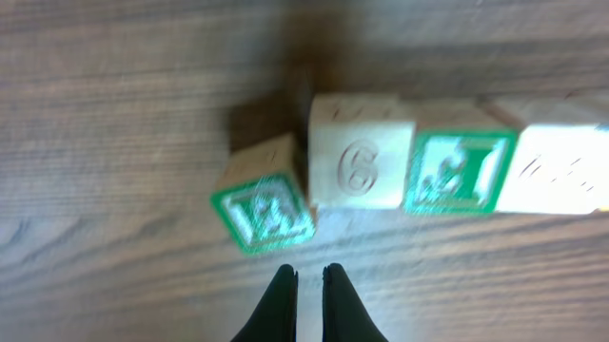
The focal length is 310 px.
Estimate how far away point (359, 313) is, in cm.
6.5
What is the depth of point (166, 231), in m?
0.152
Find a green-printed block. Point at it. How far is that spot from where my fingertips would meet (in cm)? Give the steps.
Where the fingertips would meet: at (302, 280), depth ≈ 9.5 cm
Green-printed block: at (461, 158), depth ≈ 9.1 cm
Forward = object depth - fingertip depth = 9.1 - 9.5 = -0.4 cm
Right of the fingertips ≈ 4.7 cm
Down from the fingertips ≈ -3.8 cm
Total distance = √(forward² + right² + down²) = √((-0.4)² + 4.7² + (-3.8)²) = 6.1 cm
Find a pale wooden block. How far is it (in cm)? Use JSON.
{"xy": [557, 174], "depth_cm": 9.1}
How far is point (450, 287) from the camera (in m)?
0.158
